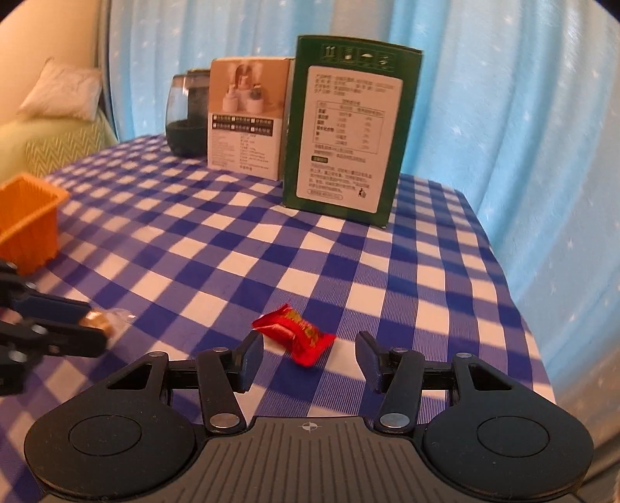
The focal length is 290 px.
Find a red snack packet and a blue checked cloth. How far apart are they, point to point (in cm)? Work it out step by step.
Red snack packet: at (283, 325), depth ≈ 17.9 cm
Blue checked cloth: at (173, 242), depth ≈ 25.9 cm
Offset in the image plane ≈ 13.1 cm
Depth offset = 25.9 - 17.9 = 8.0 cm
Total distance = sqrt(offset in the image plane^2 + depth offset^2) = sqrt(13.1^2 + 8.0^2) = 15.3 cm
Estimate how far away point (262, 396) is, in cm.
15.5
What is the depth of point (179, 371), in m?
0.08
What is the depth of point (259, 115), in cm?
36.0
